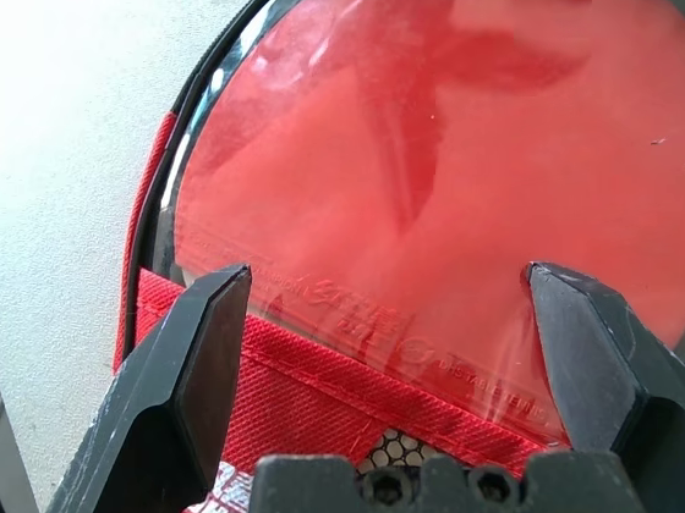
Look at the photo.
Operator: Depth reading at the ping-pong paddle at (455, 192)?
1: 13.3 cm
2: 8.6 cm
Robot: 1
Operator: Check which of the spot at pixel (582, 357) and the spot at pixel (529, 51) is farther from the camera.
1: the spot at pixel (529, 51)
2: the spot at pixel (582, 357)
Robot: 1
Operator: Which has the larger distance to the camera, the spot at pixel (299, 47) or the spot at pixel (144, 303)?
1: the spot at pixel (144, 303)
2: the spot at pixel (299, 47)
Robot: 2
